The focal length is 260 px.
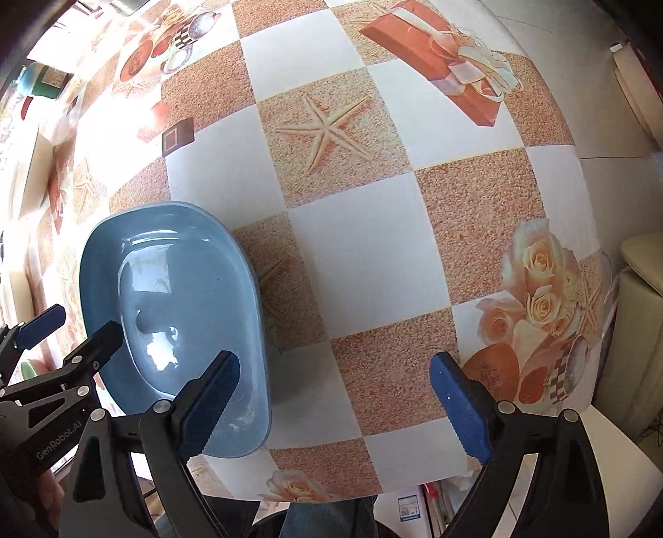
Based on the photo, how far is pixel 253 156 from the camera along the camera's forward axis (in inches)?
5.03

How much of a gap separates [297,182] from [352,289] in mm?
63

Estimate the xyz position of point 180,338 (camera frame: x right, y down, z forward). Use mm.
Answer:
(-104, 41, 148)

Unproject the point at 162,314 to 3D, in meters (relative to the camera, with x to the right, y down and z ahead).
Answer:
(-0.119, 0.026, 0.149)

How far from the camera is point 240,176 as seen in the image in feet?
0.43

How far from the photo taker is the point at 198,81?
4.95 inches

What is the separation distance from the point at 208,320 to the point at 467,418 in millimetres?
145

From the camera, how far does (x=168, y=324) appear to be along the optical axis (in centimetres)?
14.9

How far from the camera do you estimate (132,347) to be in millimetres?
158

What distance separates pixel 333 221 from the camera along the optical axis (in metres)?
0.12

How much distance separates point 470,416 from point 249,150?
0.16 metres

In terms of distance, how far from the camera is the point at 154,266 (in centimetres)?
14.6

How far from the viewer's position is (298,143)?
12.3cm

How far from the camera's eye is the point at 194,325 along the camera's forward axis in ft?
0.47

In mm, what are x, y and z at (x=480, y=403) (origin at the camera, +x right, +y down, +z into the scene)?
(47, 39, 61)
